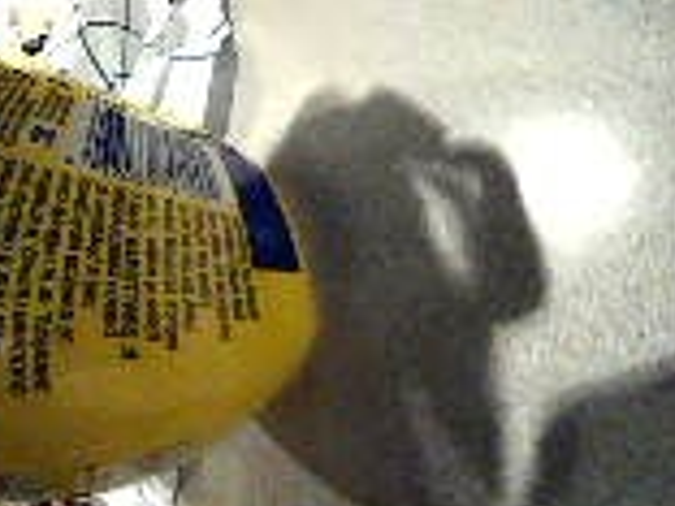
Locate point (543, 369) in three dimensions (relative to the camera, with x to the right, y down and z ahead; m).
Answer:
(0.032, 0.020, 0.045)

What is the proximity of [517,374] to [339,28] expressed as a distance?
0.10 metres

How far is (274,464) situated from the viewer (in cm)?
8.1

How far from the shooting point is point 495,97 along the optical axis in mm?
55

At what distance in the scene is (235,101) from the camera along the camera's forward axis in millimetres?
123

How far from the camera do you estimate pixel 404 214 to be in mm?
65

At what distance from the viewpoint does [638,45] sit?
0.04 metres

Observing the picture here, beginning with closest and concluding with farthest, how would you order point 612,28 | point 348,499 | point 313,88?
point 612,28, point 348,499, point 313,88

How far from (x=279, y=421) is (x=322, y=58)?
10.7 cm

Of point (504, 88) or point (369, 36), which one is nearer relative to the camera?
point (504, 88)

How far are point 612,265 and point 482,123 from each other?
0.04 metres

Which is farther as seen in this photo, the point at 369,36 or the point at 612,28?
the point at 369,36

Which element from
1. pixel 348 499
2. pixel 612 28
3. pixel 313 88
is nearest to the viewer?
pixel 612 28

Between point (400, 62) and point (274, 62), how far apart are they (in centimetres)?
5.9

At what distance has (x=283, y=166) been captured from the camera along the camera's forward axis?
9.4 centimetres

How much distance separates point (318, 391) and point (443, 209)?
0.164 ft

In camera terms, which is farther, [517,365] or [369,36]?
[369,36]

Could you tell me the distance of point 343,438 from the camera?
0.07 m

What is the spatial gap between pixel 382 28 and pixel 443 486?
110 millimetres

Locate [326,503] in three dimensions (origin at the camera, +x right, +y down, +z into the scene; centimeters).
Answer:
(-0.4, 6.1, 6.8)

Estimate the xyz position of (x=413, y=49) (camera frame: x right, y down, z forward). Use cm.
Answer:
(1.8, -5.0, 7.0)

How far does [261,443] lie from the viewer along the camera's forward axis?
0.09m

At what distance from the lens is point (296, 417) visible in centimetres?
7.8
